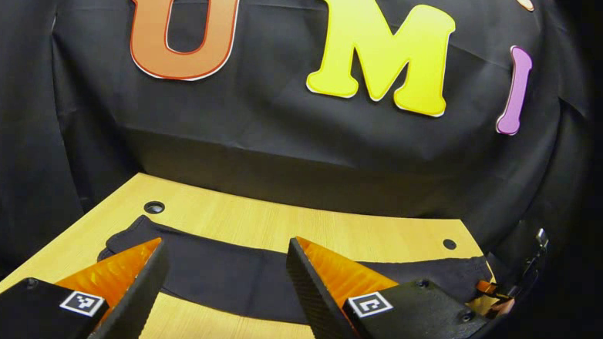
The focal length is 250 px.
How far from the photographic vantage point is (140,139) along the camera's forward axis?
0.55 meters

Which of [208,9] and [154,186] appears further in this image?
[154,186]

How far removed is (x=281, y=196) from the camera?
668 millimetres

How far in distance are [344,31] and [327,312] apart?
0.54 meters

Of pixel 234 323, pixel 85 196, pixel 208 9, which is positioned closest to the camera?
pixel 234 323

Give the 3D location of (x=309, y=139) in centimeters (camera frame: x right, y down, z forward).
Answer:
(2.0, -7.8, 56.0)

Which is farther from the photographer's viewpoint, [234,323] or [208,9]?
[208,9]

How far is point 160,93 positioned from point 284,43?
12.92 inches

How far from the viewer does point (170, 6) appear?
0.40 meters

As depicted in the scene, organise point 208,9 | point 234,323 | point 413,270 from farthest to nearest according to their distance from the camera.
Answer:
point 413,270 > point 208,9 > point 234,323

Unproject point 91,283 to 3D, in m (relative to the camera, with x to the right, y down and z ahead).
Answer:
(-0.087, 0.064, 0.070)

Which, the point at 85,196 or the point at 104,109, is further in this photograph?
the point at 85,196

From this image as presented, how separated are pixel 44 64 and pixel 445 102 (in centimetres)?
110.1

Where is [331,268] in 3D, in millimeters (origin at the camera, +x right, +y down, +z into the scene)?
(18, 58, 120)

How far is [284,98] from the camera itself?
519 millimetres

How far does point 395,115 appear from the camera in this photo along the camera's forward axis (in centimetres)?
53.7

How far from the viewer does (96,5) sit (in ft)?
1.12

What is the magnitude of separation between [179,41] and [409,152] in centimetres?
63.7

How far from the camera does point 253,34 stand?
0.46 metres

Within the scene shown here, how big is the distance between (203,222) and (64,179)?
52.3 cm

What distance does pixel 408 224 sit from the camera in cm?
70.4

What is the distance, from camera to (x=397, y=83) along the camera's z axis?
50.1 centimetres

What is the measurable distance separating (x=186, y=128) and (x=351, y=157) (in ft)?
1.34
